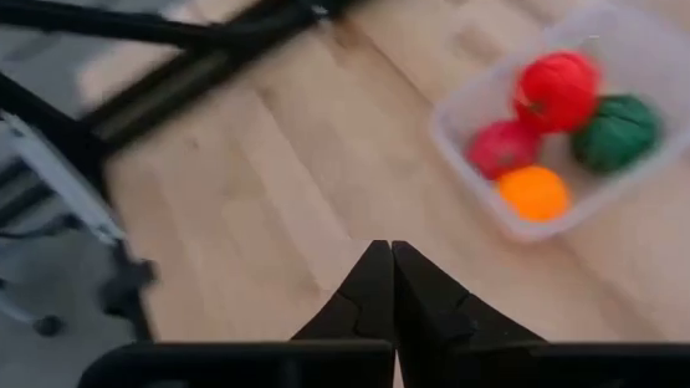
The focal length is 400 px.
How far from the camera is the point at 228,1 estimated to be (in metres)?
0.539

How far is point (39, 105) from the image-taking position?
0.403m

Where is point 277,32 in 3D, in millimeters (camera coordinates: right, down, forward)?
(-78, -188, 470)

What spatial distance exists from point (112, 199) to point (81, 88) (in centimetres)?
20.0

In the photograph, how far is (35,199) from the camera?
18.38 inches

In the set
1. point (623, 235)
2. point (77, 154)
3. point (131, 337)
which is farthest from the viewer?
point (77, 154)

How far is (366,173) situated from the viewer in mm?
380

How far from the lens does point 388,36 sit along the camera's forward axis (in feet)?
1.450

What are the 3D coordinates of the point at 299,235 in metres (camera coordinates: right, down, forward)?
(-0.042, 0.038, 0.372)

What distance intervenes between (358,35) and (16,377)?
153.9 centimetres

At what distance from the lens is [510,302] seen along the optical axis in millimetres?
301

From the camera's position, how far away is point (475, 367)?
5.5 cm

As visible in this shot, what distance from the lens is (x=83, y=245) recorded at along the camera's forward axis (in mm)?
1449

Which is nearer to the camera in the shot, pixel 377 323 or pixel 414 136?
pixel 377 323

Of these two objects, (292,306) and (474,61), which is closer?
(292,306)

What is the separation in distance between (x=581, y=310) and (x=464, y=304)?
10.72 inches

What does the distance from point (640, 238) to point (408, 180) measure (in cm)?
18.6

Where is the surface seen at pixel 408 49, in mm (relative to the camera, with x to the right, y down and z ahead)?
(69, -156, 428)

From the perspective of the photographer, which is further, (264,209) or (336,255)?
(264,209)

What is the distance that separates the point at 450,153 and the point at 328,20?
28.7 centimetres

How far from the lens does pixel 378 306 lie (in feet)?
0.225

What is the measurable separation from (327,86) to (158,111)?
0.668 ft

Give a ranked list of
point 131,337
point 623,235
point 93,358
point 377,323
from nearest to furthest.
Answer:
point 377,323 < point 623,235 < point 131,337 < point 93,358
